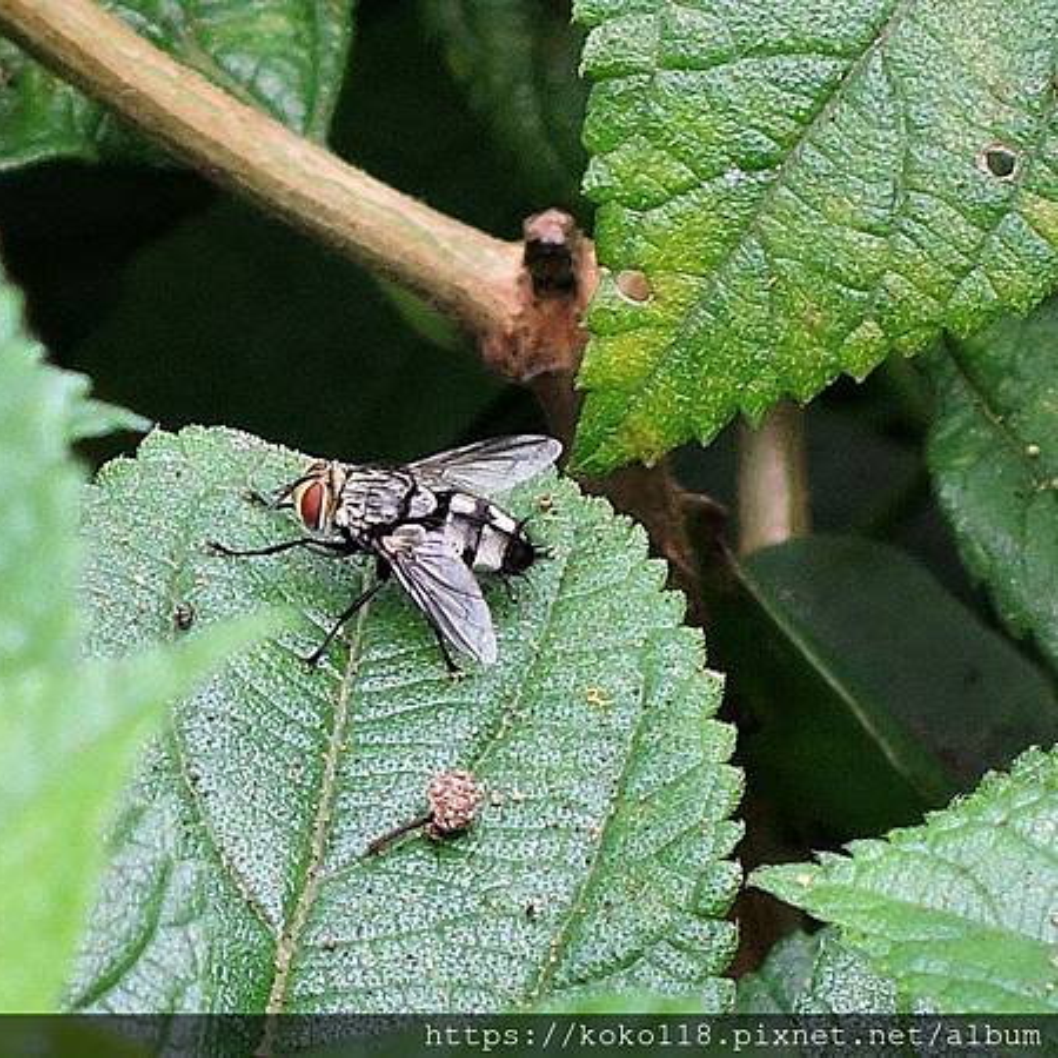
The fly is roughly eleven millimetres across.
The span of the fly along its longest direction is seventeen millimetres.
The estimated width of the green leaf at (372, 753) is thirty millimetres.
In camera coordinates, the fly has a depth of one hundred fifty-two millimetres.
